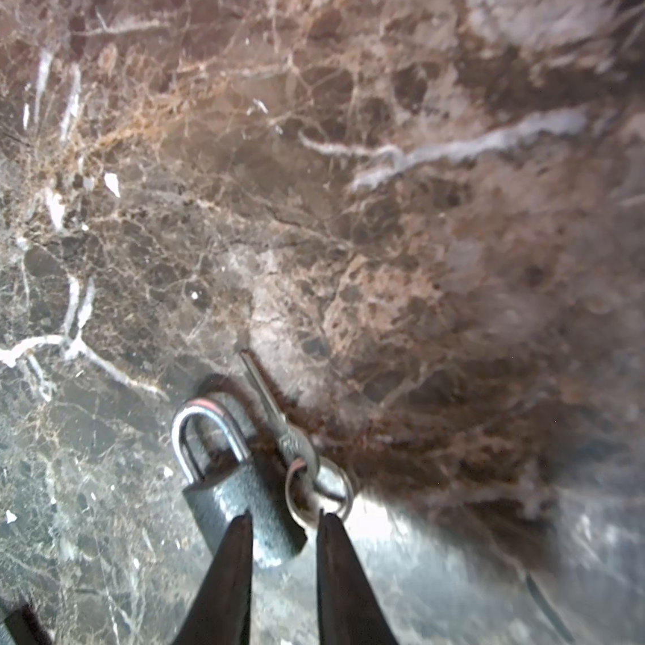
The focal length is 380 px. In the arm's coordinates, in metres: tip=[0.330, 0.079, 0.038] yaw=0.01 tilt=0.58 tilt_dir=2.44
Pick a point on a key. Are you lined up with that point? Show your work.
Key: pixel (271, 399)
Going straight down, the gripper lands at: (298, 505)
Gap right in the image ≈ -0.012 m
Gap up in the image ≈ 0.025 m
Image right, in the arm's axes = (cos(yaw), sin(yaw)) = (cos(0.01), sin(0.01)) = (1.000, 0.010)
Image up, in the arm's axes = (-sin(yaw), cos(yaw)) = (-0.010, 1.000)
Move = gap right × image right + gap up × image up = -0.012 × (1.000, 0.010) + 0.025 × (-0.010, 1.000) = (-0.012, 0.025) m
Target = tip + move = (0.330, 0.079) + (-0.012, 0.025) = (0.318, 0.104) m
Distance to move = √((-0.012)² + 0.025²) = 0.028 m
Lined up (within 0.02 m)? 0.028 ≥ 0.02, so no
